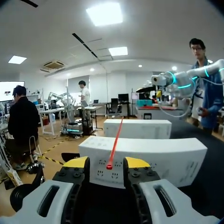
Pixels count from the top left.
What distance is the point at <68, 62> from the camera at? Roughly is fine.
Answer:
3.4 metres
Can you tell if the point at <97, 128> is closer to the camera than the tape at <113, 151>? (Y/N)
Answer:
N
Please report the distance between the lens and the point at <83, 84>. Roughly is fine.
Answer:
3.3 metres
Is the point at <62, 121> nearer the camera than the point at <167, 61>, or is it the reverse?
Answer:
The point at <167, 61>
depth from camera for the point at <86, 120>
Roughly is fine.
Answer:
2.6 metres
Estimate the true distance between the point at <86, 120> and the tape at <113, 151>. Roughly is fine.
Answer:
2.5 metres
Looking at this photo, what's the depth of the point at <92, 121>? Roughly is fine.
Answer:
3.3 metres
